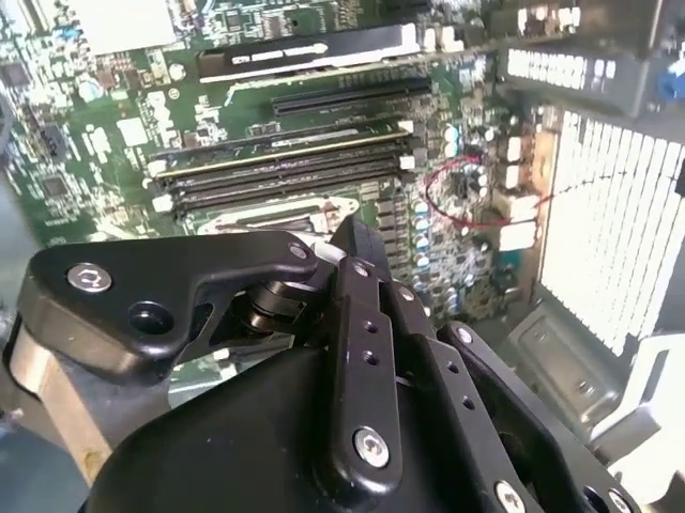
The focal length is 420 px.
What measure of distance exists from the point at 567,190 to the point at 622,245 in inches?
1.83

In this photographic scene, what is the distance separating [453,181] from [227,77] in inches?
6.42

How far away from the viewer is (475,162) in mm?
269

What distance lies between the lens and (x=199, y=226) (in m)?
0.264

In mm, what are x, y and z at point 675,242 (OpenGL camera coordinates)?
(138, 6, -173)

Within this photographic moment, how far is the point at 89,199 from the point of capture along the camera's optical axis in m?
0.245

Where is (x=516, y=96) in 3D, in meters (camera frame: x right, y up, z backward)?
(0.103, 0.094, -0.248)

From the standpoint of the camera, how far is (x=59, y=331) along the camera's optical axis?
0.064 metres

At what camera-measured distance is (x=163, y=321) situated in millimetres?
72

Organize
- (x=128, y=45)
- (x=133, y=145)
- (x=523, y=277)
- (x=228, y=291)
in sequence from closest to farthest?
(x=228, y=291), (x=128, y=45), (x=133, y=145), (x=523, y=277)

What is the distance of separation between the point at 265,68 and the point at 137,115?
104 millimetres

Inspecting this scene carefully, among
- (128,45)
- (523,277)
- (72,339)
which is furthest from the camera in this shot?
(523,277)

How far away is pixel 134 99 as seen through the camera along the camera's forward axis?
0.224 meters

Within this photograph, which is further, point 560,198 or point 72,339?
point 560,198

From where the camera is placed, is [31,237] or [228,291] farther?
[31,237]

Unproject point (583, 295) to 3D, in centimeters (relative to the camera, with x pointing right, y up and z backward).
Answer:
(13.8, -2.3, -24.0)

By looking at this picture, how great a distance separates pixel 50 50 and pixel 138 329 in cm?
21.1

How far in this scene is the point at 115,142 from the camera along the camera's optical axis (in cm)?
23.3

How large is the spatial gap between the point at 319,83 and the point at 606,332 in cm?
20.7

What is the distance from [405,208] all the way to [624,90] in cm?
14.1

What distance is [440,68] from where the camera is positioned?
0.790ft

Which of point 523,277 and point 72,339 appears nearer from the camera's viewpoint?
point 72,339

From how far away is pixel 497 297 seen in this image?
0.330 m
